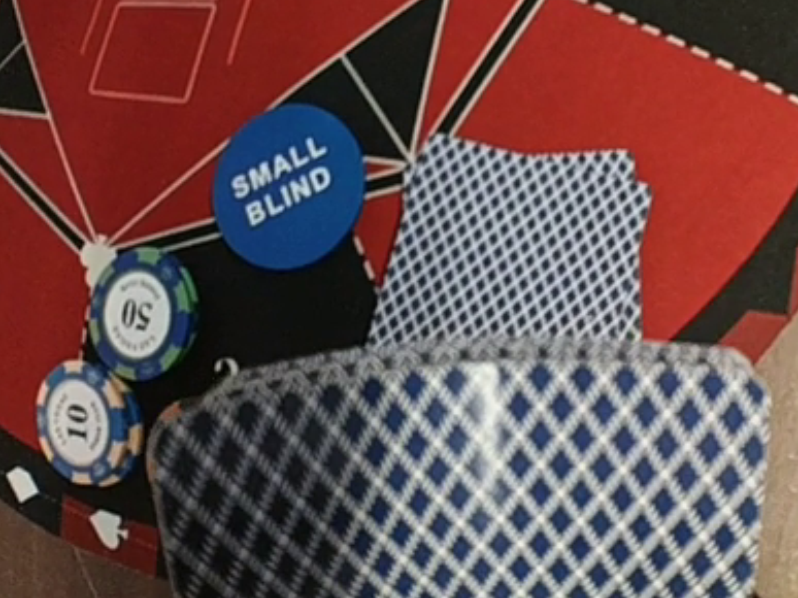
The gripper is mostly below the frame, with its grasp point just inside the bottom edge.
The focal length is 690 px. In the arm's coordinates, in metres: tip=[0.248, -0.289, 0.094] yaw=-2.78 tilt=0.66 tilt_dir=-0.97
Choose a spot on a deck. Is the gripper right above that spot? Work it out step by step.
Deck: at (460, 530)
Going straight down, the gripper lands at: (496, 578)
Error right in the image: about 0.004 m
Error up in the image: about 0.017 m
Image right, in the arm's axes = (cos(yaw), sin(yaw)) = (cos(-2.78), sin(-2.78)) = (-0.935, -0.354)
Image up, in the arm's axes = (-sin(yaw), cos(yaw)) = (0.354, -0.935)
Move = error right * image right + error up * image up = 0.004 * (-0.935, -0.354) + 0.017 * (0.354, -0.935) = (0.002, -0.017) m
Target = tip + move = (0.248, -0.289) + (0.002, -0.017) = (0.250, -0.306) m
Length of the move = sqrt(0.002^2 + (-0.017)^2) = 0.017 m
Lined up (within 0.02 m)? 0.017 < 0.02, so yes
